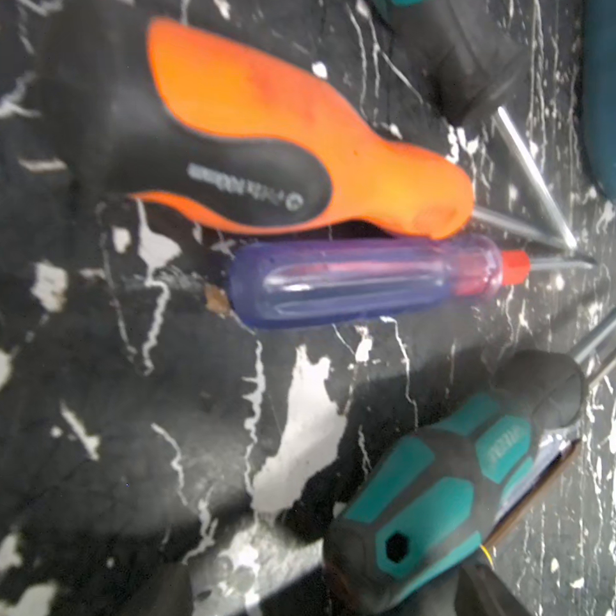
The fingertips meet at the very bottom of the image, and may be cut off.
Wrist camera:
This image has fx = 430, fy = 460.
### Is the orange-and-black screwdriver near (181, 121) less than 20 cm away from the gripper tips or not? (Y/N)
Y

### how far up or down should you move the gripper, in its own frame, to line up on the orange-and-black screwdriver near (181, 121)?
up: 8.7 cm

